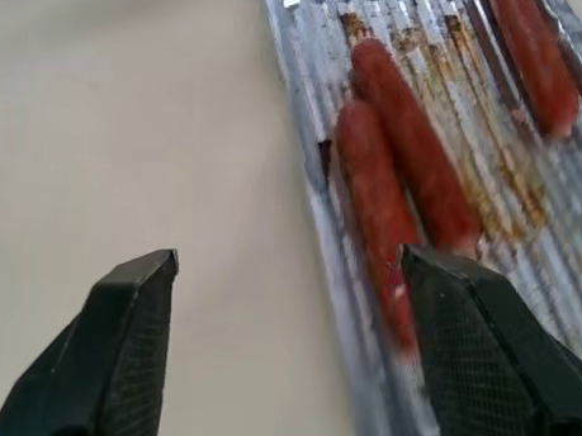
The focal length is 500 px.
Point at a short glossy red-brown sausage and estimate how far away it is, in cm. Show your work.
Location: (384, 219)
Endpoints: (360, 233), (413, 219)
Size in pixels = √((413 − 360)² + (233 − 219)²) = 55 px
Real size ≈ 1.9 cm
Depth = focal length × real size ÷ size in pixels = 500 × 1.9 ÷ 55 = 17.3 cm
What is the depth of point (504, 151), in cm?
20.9
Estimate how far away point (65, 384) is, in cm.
6.0
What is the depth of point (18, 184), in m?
0.204
